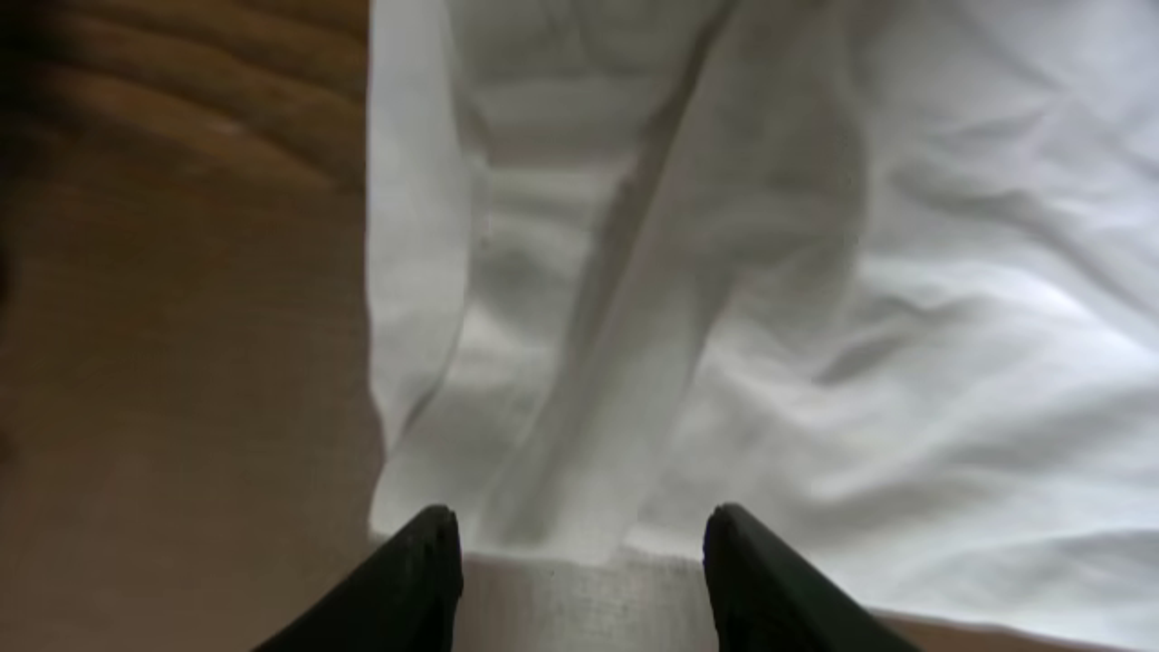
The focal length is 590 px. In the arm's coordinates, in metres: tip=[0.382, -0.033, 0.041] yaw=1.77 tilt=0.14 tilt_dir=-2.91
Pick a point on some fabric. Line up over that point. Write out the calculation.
Fabric: at (763, 238)
Where the gripper would land: (581, 396)
Gap right in the image ≈ 0.041 m
Gap up in the image ≈ 0.041 m
Image right, in the arm's axes = (cos(yaw), sin(yaw)) = (cos(1.77), sin(1.77)) = (-0.198, 0.980)
Image up, in the arm's axes = (-sin(yaw), cos(yaw)) = (-0.980, -0.198)
Move = gap right × image right + gap up × image up = 0.041 × (-0.198, 0.980) + 0.041 × (-0.980, -0.198) = (-0.048, 0.032) m
Target = tip + move = (0.382, -0.033) + (-0.048, 0.032) = (0.334, -0.001) m
Length of the move = √((-0.048)² + 0.032²) = 0.058 m
Lined up before the move (within 0.02 m)? 0.058 ≥ 0.02, so no
